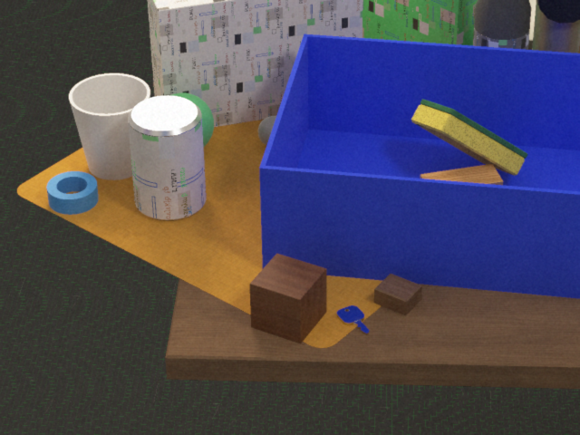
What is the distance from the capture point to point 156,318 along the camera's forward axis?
2.901 m

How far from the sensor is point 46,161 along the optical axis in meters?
3.323

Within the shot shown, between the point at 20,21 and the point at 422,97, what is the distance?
2246mm

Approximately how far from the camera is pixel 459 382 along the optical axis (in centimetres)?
147.9

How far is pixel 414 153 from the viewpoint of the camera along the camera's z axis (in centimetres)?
174.1

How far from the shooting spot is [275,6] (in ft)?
5.675

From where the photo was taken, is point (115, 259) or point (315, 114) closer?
point (315, 114)

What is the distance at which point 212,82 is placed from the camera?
176.2 centimetres

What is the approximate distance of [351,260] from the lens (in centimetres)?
155.8

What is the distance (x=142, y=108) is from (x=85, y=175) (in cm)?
11.4

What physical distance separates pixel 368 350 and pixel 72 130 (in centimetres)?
203.4

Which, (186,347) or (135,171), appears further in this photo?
(135,171)

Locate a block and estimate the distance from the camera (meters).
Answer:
(398, 294), 1.517 meters

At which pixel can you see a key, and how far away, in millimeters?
(352, 317), 1514 millimeters

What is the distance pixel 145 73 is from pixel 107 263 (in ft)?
2.301

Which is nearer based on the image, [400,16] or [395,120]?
[395,120]

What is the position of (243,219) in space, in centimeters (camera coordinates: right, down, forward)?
(-4.8, 0.2, 165.1)

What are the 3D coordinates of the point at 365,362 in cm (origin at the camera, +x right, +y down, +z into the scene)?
(6.9, 13.3, 147.1)

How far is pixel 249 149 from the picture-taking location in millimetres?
1757
